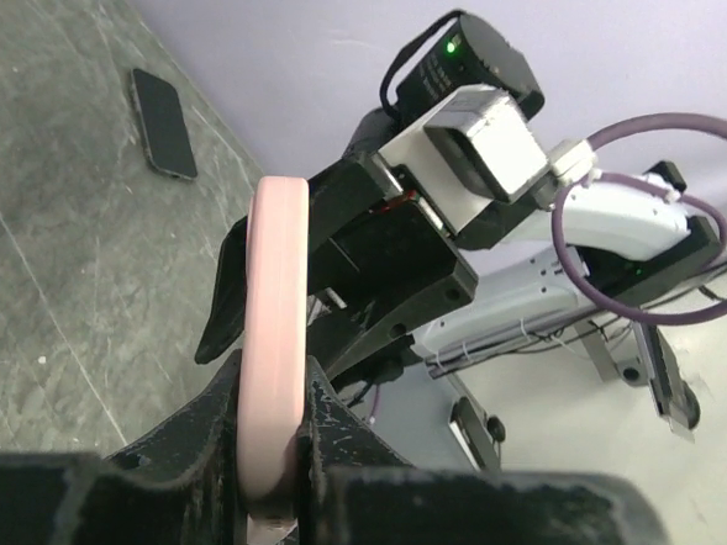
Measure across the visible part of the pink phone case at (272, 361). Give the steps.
Actual span ≈ 1.2 cm
Opposite edges: (242, 360), (303, 362)
Span in the image = √((303 - 242)² + (362 - 360)²) = 61 px
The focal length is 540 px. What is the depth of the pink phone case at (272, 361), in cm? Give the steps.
Depth = focal length × actual span / span in the image = 540 × 1.2 / 61 = 10.6 cm
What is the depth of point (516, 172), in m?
0.21
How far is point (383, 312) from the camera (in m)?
0.27
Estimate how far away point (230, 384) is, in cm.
11.4
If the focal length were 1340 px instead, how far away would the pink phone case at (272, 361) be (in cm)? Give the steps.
Depth = focal length × actual span / span in the image = 1340 × 1.2 / 61 = 26.4 cm
